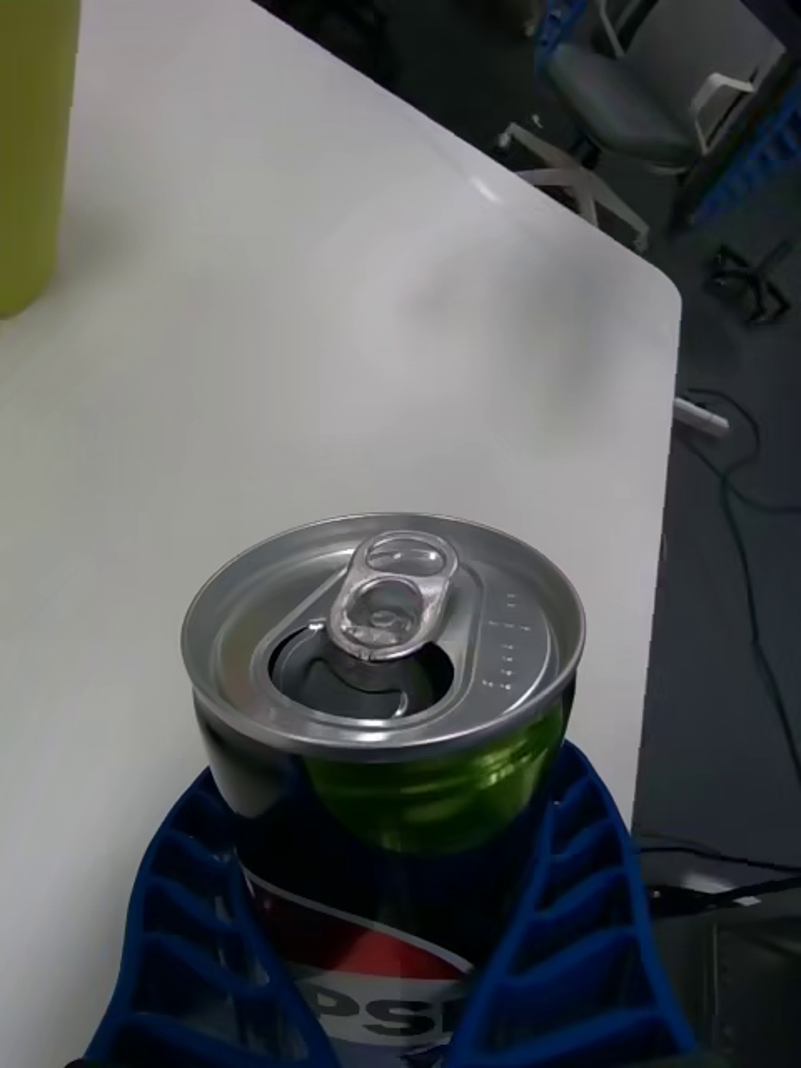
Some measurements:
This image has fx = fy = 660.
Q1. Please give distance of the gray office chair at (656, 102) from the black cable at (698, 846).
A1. 89.0 inches

